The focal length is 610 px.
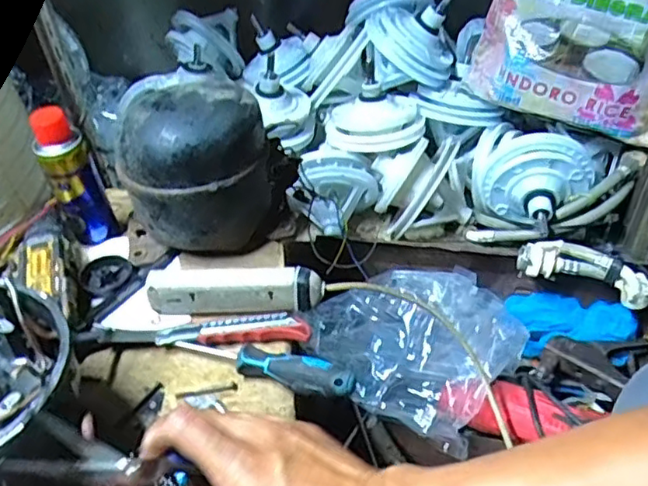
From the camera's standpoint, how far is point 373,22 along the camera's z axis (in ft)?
2.88

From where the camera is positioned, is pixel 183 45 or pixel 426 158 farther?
pixel 183 45

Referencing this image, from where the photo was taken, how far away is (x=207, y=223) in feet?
2.08

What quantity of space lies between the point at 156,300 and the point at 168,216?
8.7 centimetres

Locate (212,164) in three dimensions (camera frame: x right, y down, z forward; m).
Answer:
(-0.110, -0.078, 0.596)

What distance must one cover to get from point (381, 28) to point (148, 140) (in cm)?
41.9

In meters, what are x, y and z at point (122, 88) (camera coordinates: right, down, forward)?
(-0.376, -0.289, 1.131)

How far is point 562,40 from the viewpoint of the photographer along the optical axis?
75.9 cm

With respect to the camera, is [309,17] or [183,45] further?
[309,17]

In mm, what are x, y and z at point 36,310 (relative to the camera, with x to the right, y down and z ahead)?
(-249, 58, 526)

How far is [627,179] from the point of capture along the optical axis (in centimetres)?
80.7

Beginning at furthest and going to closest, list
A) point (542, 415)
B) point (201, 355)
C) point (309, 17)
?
point (309, 17) > point (542, 415) > point (201, 355)

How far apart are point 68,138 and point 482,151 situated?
58.3 centimetres

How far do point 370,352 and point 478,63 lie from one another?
451 millimetres

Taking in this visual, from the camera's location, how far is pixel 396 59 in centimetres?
86.7

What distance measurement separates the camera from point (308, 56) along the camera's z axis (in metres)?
0.95

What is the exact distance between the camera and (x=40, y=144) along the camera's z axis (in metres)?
0.64

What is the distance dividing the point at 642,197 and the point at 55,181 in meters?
0.73

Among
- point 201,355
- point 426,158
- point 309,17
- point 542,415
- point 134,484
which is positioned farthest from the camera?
point 309,17

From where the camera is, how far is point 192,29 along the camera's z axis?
100.5cm

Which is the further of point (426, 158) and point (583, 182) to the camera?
point (426, 158)

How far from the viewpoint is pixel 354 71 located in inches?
36.47

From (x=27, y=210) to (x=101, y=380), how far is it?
26.7cm
